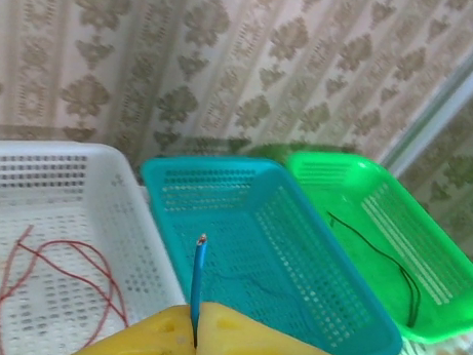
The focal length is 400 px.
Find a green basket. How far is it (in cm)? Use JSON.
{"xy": [433, 291], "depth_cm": 70.6}
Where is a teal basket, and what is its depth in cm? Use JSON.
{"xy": [278, 267], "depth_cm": 65.1}
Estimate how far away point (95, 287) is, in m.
0.519
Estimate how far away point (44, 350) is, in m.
0.446
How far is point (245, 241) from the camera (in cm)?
67.4
